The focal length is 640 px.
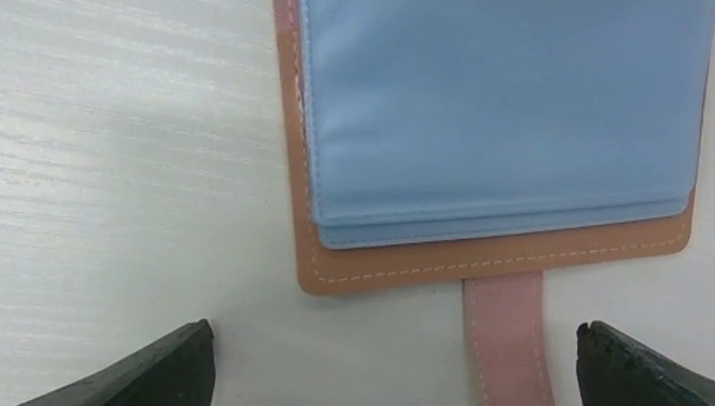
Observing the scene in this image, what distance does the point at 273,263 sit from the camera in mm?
153

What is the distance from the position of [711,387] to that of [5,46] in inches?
5.79

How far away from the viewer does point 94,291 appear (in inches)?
5.83

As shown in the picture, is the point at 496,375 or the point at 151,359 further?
the point at 496,375

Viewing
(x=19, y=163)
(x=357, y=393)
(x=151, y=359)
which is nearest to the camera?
(x=151, y=359)

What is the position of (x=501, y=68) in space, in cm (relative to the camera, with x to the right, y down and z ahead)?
(3.2, -2.9, 14.3)

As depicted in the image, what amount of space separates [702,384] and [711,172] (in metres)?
0.086

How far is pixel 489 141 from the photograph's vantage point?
14.6 centimetres

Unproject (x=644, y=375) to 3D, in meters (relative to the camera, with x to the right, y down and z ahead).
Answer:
(0.049, 0.029, 0.103)

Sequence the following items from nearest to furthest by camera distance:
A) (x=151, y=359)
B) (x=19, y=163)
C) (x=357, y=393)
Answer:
1. (x=151, y=359)
2. (x=19, y=163)
3. (x=357, y=393)

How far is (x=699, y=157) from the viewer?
159mm

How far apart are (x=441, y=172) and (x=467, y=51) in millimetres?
27

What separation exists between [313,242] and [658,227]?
9.0cm

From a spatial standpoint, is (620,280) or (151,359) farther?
(620,280)

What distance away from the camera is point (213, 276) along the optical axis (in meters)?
0.151

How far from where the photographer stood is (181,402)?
12.5cm

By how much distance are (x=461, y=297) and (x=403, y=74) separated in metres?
0.058

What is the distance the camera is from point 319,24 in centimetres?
13.6

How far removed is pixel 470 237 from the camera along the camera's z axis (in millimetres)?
154

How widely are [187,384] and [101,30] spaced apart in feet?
0.246

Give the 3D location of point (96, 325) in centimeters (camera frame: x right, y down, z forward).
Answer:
(-6.0, 2.8, 15.0)

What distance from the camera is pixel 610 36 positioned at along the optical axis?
14.5 centimetres
